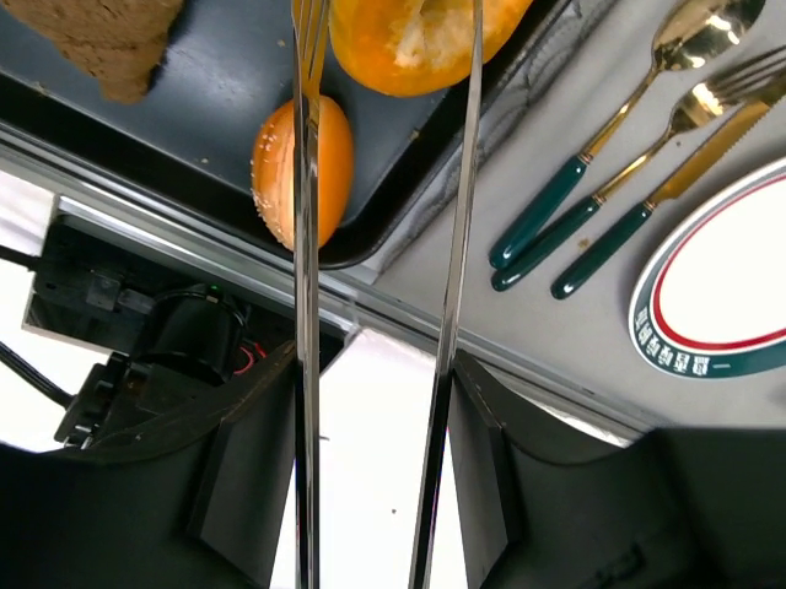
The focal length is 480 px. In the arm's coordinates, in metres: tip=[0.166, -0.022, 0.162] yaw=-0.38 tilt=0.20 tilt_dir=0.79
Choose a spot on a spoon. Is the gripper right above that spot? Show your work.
Spoon: at (700, 30)
Spot straight below the gripper: (362, 150)
Offset right in the image: about 0.158 m
Offset up in the image: about 0.063 m
Image right, in the arm's axes = (cos(yaw), sin(yaw)) = (cos(-0.38), sin(-0.38)) = (0.929, -0.371)
Image up, in the arm's axes = (-sin(yaw), cos(yaw)) = (0.371, 0.929)
Move = offset right * image right + offset up * image up = 0.158 * (0.929, -0.371) + 0.063 * (0.371, 0.929) = (0.170, 0.000) m
Goal = tip + move = (0.166, -0.022) + (0.170, 0.000) = (0.336, -0.022) m
Distance to move = sqrt(0.170^2 + 0.000^2) = 0.170 m
Lined up (within 0.02 m)? 0.170 >= 0.02, so no
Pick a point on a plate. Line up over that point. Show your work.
Plate: at (708, 306)
Spot straight below the gripper: (362, 150)
Offset right in the image: about 0.246 m
Offset up in the image: about -0.117 m
Image right, in the arm's axes = (cos(yaw), sin(yaw)) = (cos(-0.38), sin(-0.38)) = (0.929, -0.371)
Image up, in the arm's axes = (-sin(yaw), cos(yaw)) = (0.371, 0.929)
Move = offset right * image right + offset up * image up = 0.246 * (0.929, -0.371) + (-0.117) * (0.371, 0.929) = (0.185, -0.200) m
Goal = tip + move = (0.166, -0.022) + (0.185, -0.200) = (0.351, -0.222) m
Distance to move = sqrt(0.185^2 + (-0.200)^2) = 0.272 m
Lined up before moving (within 0.02 m)? 0.272 >= 0.02, so no
